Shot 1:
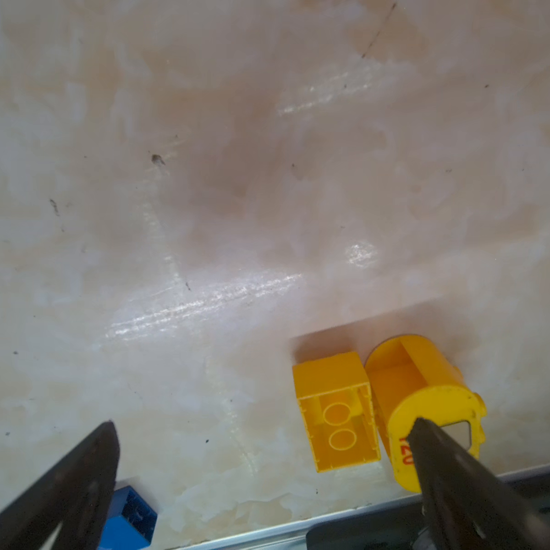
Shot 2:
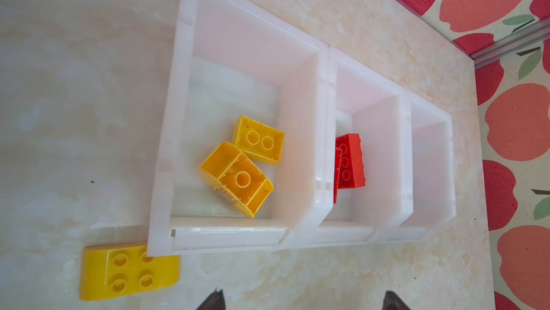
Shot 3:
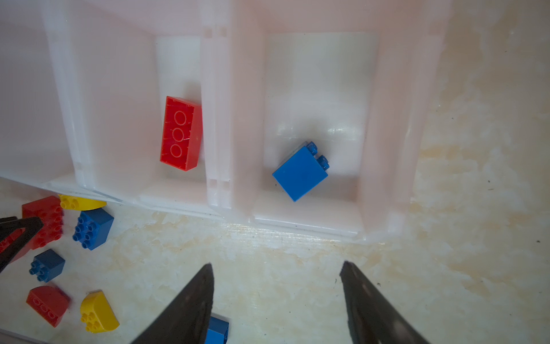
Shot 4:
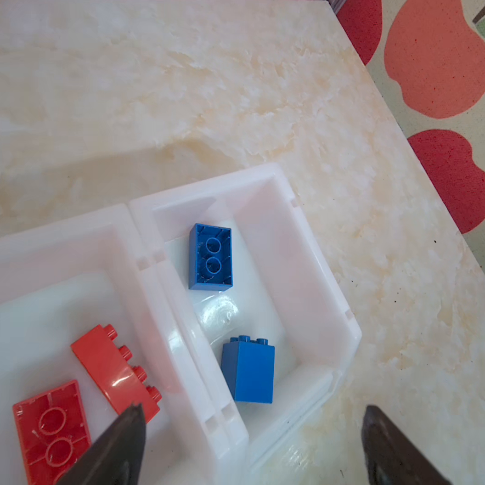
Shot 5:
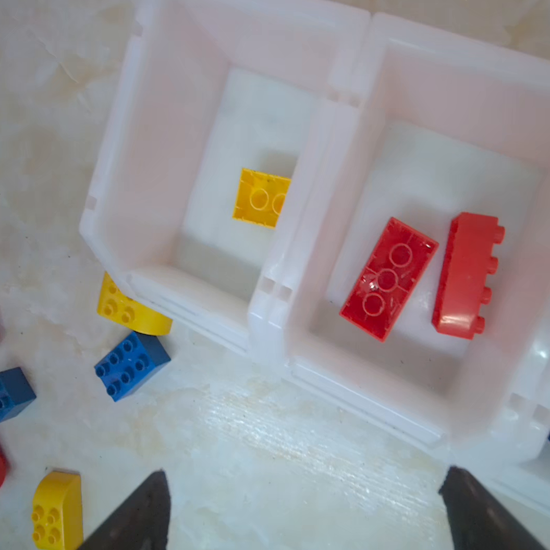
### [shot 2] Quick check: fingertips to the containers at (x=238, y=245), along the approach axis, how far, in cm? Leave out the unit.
8.6

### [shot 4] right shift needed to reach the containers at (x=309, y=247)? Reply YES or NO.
YES

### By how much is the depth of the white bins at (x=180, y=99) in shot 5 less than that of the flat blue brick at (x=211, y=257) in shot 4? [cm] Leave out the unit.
3.7

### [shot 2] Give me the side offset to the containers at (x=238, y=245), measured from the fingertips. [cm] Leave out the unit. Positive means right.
-5.5

